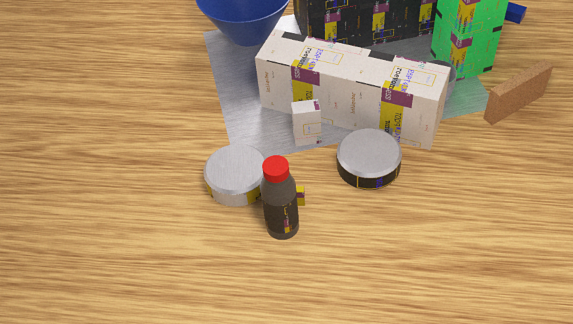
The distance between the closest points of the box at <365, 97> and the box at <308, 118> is 1.8 cm.
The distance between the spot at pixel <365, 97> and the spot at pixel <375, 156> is 8.0 cm.
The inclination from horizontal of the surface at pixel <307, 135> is 90 deg.
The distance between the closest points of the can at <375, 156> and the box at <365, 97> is 1.3 cm.
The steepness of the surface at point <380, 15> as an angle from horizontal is 90 deg.
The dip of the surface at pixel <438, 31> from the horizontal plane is 90 deg.
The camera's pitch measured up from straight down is 40 deg.
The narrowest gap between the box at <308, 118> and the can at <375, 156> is 3.4 cm.
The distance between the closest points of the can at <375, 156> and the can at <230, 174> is 9.1 cm.
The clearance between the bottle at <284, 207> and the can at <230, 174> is 3.0 cm.
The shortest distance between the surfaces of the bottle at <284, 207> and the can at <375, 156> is 8.3 cm.
